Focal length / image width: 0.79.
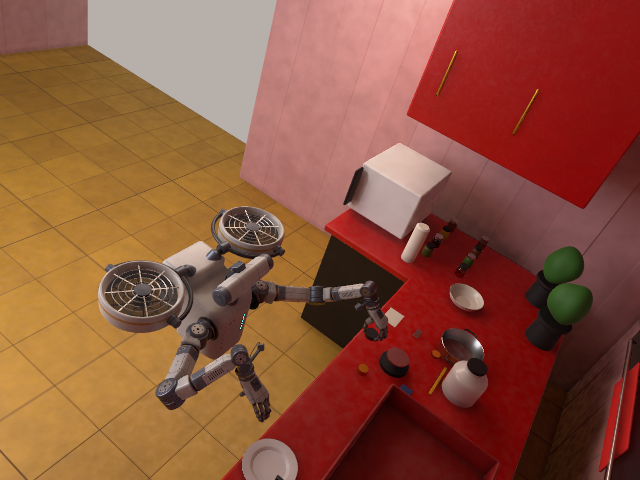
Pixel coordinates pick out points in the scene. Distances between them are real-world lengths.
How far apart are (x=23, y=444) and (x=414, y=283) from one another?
2.325 metres

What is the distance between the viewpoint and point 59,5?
5.986 metres

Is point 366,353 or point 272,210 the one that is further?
point 272,210

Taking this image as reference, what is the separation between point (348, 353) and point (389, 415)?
0.371 m

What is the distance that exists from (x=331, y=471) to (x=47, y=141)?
13.877 ft

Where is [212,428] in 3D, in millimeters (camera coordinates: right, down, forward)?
(-638, 1118, 3012)

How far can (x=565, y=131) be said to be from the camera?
8.940ft

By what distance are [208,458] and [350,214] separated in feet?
5.797

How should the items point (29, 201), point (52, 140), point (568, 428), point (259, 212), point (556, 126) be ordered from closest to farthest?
1. point (259, 212)
2. point (556, 126)
3. point (568, 428)
4. point (29, 201)
5. point (52, 140)

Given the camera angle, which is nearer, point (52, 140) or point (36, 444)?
point (36, 444)

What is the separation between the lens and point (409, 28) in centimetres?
363.7

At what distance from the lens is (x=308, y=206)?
189.51 inches

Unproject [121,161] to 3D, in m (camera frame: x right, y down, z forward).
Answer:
(-1.882, -0.744, 4.813)

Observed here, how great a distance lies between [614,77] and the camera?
98.77 inches

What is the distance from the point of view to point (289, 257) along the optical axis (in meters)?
4.412

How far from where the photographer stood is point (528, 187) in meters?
3.613

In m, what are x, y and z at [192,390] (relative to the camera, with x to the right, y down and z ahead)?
(-0.419, 0.495, 1.669)

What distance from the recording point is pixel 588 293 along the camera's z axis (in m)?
2.763

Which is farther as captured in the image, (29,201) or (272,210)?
(272,210)

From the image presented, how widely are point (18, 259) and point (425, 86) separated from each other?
300.3 centimetres

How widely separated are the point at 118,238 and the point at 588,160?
10.898 ft

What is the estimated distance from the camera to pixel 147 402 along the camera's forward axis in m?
3.025

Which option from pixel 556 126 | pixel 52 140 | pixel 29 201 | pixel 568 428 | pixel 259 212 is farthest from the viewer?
pixel 52 140
